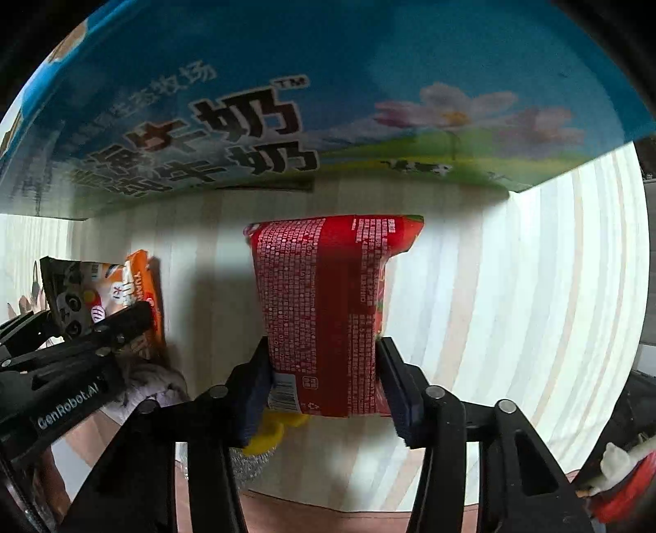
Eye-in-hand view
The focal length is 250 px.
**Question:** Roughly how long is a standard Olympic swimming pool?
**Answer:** About 50 metres

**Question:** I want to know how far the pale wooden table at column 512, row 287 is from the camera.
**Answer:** 10.6 cm

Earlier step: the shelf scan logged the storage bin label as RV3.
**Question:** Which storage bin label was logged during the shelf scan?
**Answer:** The storage bin label was logged as RV3.

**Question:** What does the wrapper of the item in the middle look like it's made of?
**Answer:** Plastic

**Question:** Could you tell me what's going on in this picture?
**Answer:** A black gripper reaches around a red packet on a pale striped round surface, with a large blue package with Chinese lettering behind it and a smaller black and orange packet to the left.

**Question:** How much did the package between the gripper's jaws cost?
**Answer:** The photo doesn't show a price, so I can't tell.

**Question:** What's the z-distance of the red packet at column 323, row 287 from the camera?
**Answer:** 8.8 cm

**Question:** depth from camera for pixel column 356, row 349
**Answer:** 9.1 cm

